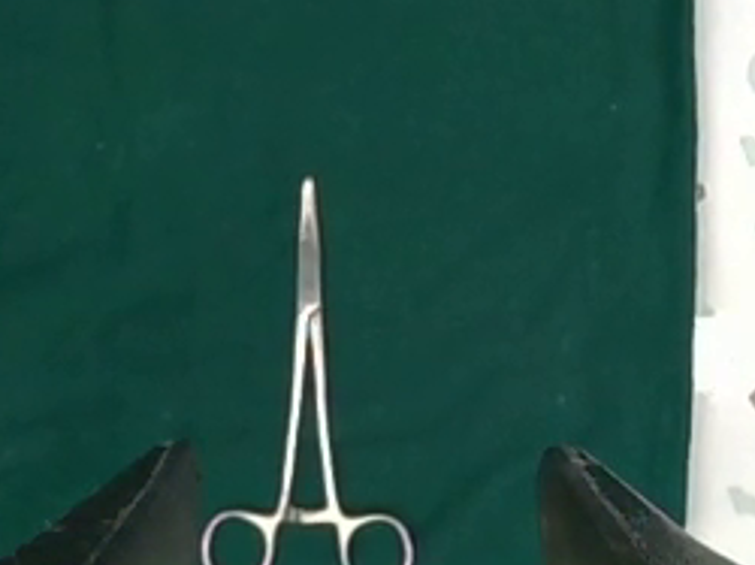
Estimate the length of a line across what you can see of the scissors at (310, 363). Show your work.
Real size ≈ 11.1 cm
Opposite edges: (307, 522), (314, 190)
Size in pixels = √((314 − 307)² + (522 − 190)²) = 332 px
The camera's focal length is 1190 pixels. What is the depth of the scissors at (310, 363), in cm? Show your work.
Distance from the camera = focal length × real size / size in pixels = 1190 × 11.1 / 332 = 39.8 cm
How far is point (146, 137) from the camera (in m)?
0.374
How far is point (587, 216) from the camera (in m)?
0.381
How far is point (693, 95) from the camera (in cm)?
36.9
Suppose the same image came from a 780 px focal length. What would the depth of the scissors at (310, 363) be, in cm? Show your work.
Distance from the camera = focal length × real size / size in pixels = 780 × 11.1 / 332 = 26.1 cm
